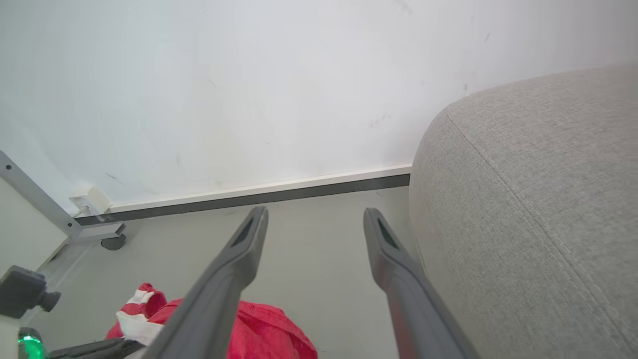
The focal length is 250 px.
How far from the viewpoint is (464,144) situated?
26.1 centimetres

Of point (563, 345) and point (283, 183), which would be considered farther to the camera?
point (283, 183)

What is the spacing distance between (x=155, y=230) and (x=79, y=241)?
228 mm

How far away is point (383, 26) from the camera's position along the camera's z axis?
18.19 inches

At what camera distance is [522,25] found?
43.7 centimetres

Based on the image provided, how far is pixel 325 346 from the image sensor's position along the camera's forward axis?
43.6 cm

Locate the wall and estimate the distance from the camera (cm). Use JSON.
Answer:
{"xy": [249, 75], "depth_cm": 53.8}

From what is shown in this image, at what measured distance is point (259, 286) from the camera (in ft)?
1.831

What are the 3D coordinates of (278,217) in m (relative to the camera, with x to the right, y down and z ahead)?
(-0.117, 0.055, 0.723)

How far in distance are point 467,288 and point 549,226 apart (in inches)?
3.42

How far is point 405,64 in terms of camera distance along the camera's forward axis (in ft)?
1.644

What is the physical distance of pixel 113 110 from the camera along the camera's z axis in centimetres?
61.6

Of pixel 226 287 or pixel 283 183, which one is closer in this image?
pixel 226 287

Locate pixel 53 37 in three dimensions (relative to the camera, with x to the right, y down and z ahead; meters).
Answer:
(-0.600, -0.364, 0.505)

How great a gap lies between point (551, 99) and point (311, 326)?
1.591 ft

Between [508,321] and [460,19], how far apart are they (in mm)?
522

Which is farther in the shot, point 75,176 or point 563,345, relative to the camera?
point 75,176

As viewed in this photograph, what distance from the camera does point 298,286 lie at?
53.8 cm
